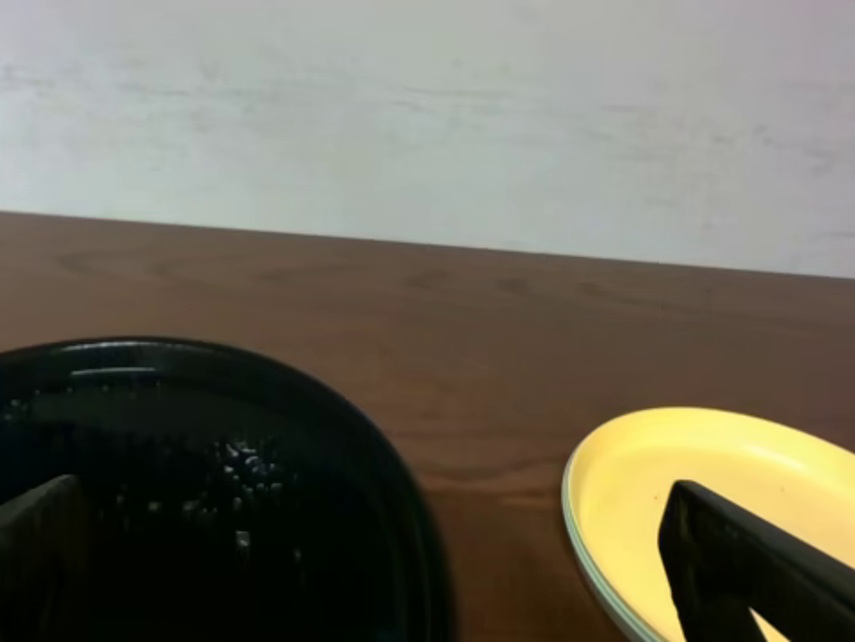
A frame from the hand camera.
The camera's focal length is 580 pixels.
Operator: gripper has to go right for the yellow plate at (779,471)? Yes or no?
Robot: Yes.
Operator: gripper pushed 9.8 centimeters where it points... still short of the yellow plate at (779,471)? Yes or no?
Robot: Yes.
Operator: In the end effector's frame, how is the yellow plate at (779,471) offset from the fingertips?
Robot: 23.6 centimeters right, then 14.6 centimeters down, then 19.4 centimeters forward.
